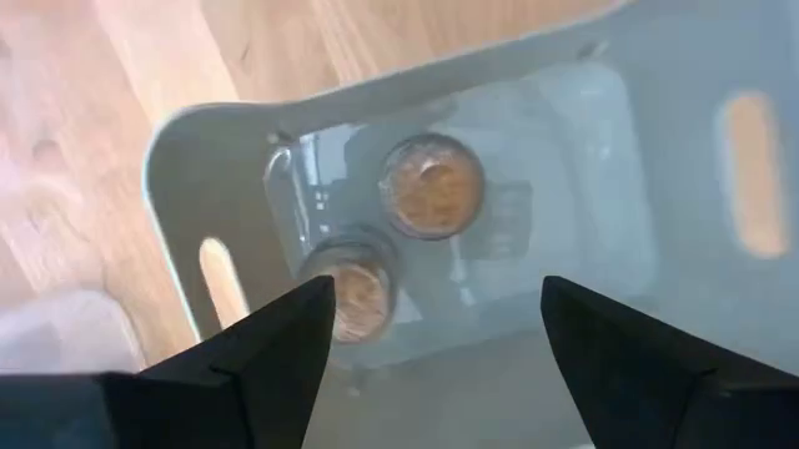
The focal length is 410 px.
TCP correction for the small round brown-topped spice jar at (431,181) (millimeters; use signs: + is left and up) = (+0, +23)
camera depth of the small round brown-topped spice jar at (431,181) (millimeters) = 140
